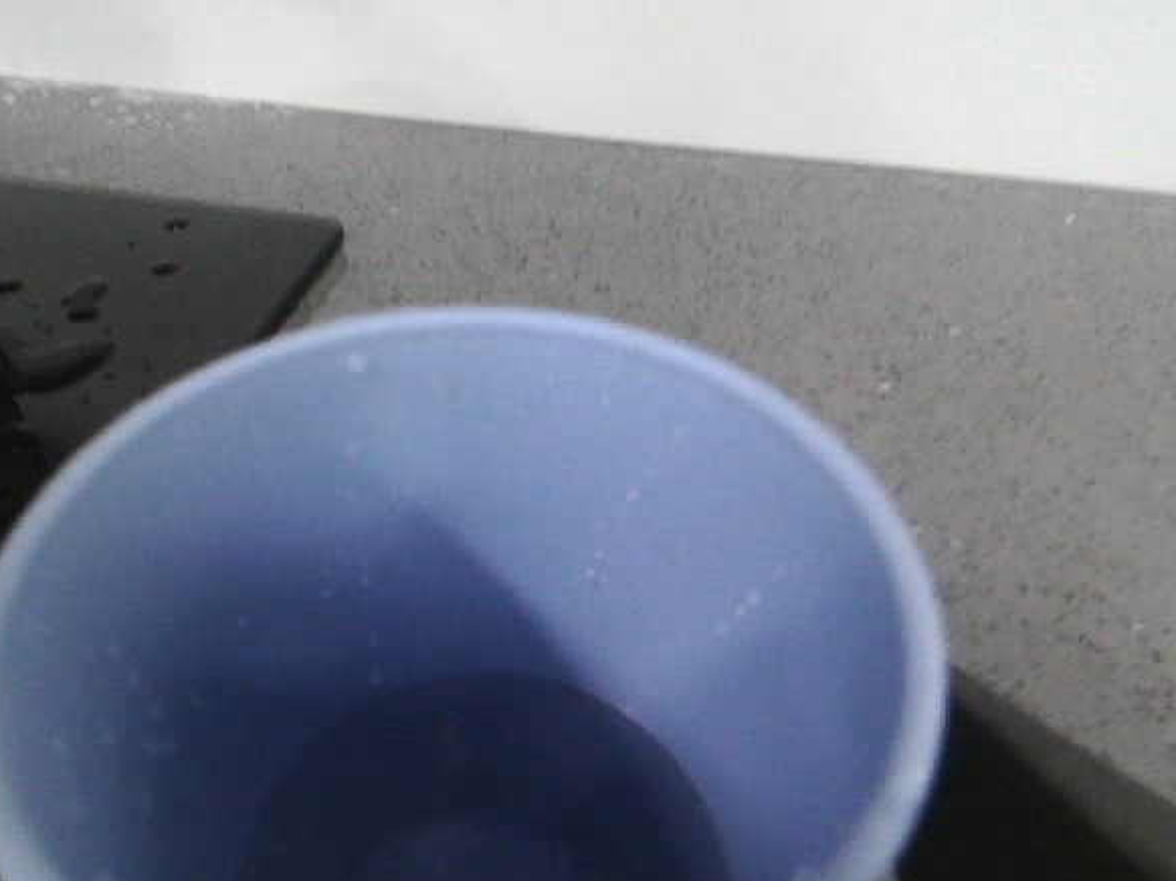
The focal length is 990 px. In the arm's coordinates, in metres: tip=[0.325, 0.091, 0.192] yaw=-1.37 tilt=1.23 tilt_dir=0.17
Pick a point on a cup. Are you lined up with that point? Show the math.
Cup: at (441, 637)
Going straight down, the gripper lands at: (535, 864)
Gap right in the picture ≈ -0.014 m
Gap up in the picture ≈ 0.027 m
Picture right, in the arm's axes = (cos(yaw), sin(yaw)) = (cos(-1.37), sin(-1.37)) = (0.199, -0.980)
Picture up, in the arm's axes = (-sin(yaw), cos(yaw)) = (0.980, 0.199)
Move = gap right × picture right + gap up × picture up = -0.014 × (0.199, -0.980) + 0.027 × (0.980, 0.199) = (0.024, 0.019) m
New position = tip + move = (0.325, 0.091) + (0.024, 0.019) = (0.349, 0.110) m
Distance to move = √(0.024² + 0.019²) = 0.031 m
Lined up (within 0.02 m)? 0.031 ≥ 0.02, so no
